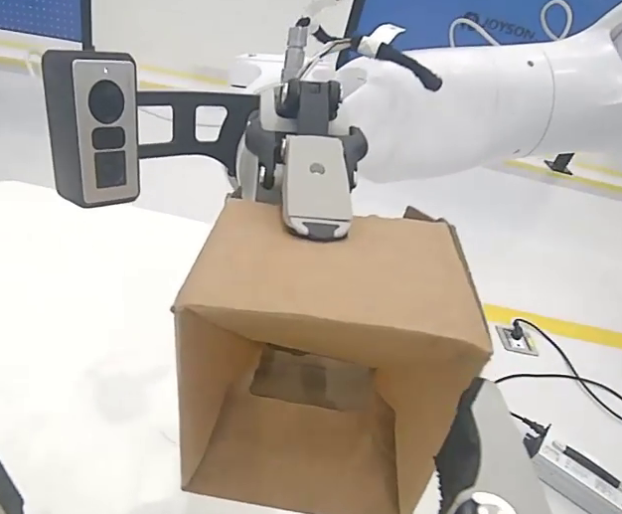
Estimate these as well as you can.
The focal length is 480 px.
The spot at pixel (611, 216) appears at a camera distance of 2.87 m.
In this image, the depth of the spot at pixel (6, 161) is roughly 1.83 m.
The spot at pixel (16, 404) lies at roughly 0.33 m from the camera.
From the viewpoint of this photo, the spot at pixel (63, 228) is 0.54 m away.
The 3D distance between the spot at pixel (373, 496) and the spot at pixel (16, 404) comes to 0.31 m.
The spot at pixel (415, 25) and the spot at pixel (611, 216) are 1.45 m apart.
